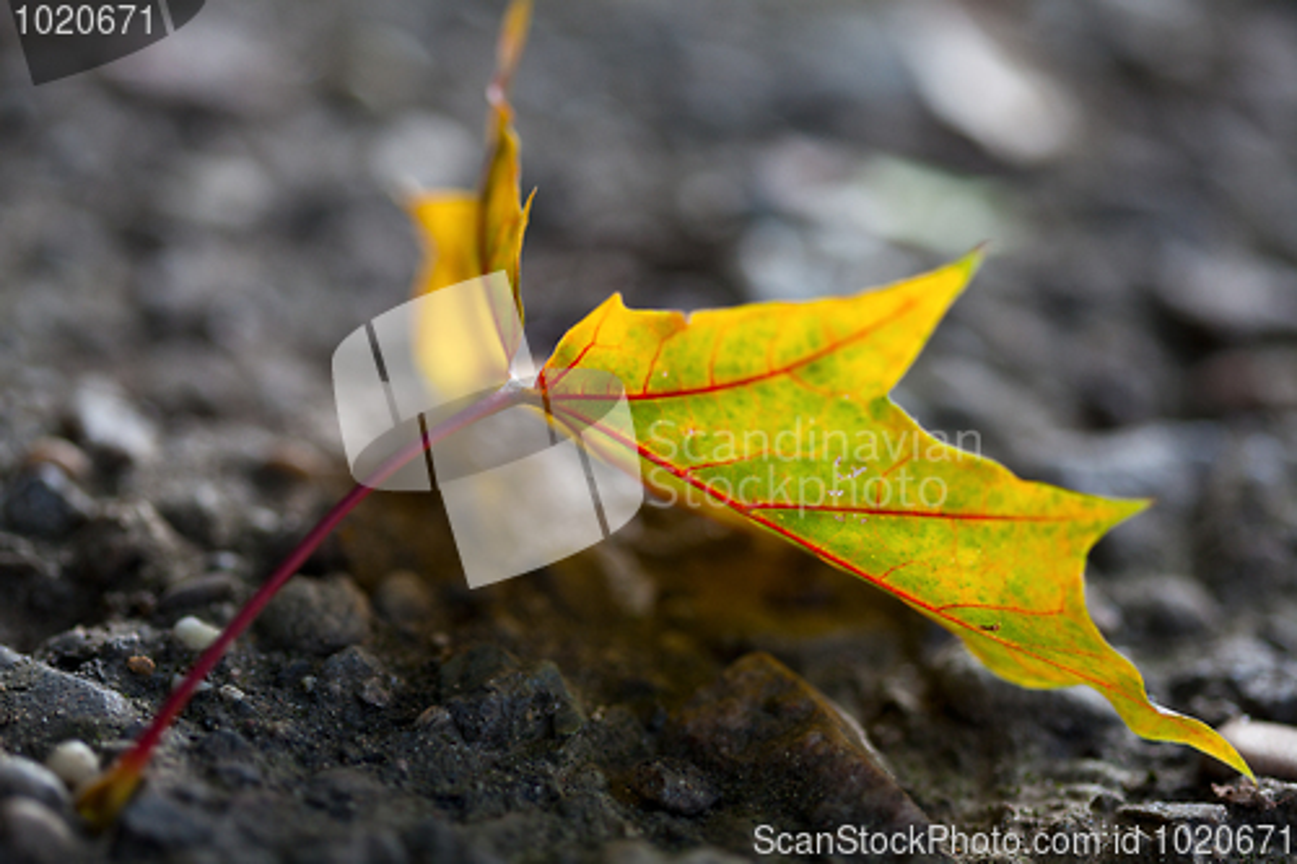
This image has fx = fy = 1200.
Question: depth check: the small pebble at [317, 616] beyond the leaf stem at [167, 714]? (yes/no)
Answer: yes

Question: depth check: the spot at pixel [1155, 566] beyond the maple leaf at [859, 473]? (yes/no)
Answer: yes

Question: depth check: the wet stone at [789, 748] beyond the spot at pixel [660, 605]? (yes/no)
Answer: no

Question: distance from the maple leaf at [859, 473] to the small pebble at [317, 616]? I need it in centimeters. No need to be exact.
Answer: 6 centimeters

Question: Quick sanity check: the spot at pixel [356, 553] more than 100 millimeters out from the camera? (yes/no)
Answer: yes

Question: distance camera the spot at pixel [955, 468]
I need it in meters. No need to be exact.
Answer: 0.11 meters

